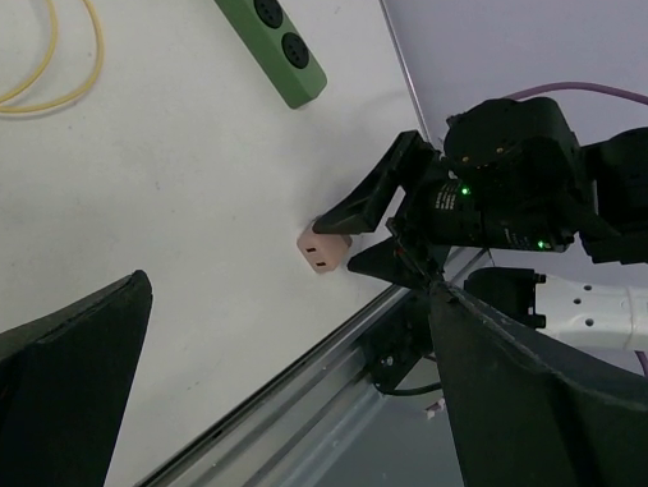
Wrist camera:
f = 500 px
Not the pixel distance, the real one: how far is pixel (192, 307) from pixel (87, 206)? 10.5 centimeters
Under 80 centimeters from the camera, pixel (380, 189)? yes
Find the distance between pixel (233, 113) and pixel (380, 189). 14.9 centimeters
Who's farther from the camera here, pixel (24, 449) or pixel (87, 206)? pixel (87, 206)
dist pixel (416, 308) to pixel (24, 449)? 50.8 centimeters
